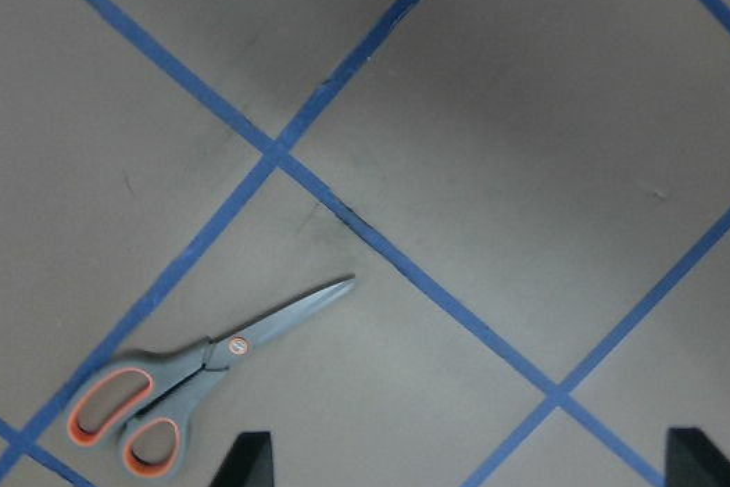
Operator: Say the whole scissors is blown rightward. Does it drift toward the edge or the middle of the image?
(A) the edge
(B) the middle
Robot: B
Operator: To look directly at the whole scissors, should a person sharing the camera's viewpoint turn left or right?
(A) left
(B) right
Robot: A
